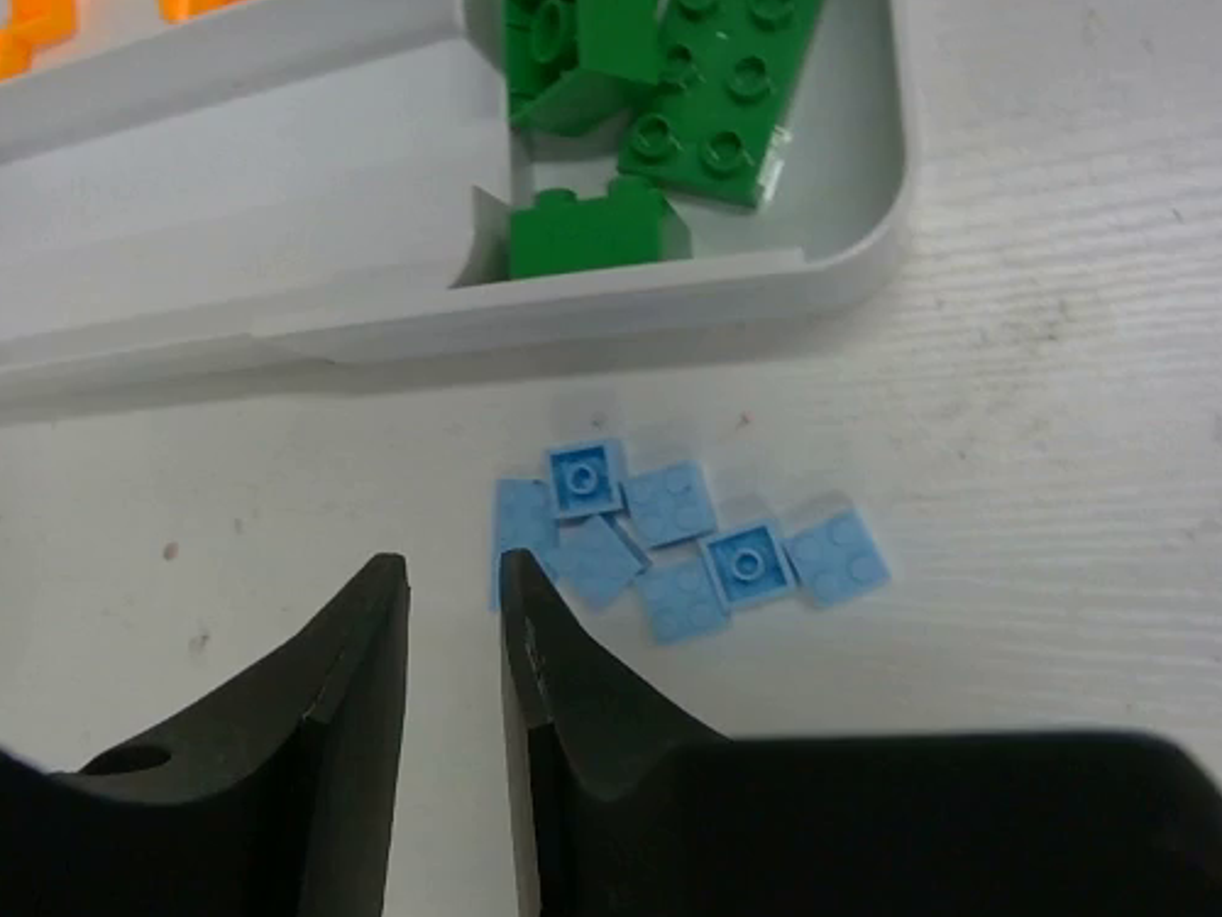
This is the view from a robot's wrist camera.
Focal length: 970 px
For the light-blue block near (837, 556) to get to the white tray near (277, 177), it must be dragged across the image to the left.
Carrying the white tray near (277, 177) to the small light-blue square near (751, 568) means a horizontal move to the right in the frame.
In this shot, the vertical image direction of the white tray near (277, 177) with respect to the small light-blue square is up.
The white tray near (277, 177) is the target; the vertical direction the light-blue block near (837, 556) needs to travel in the image is up.
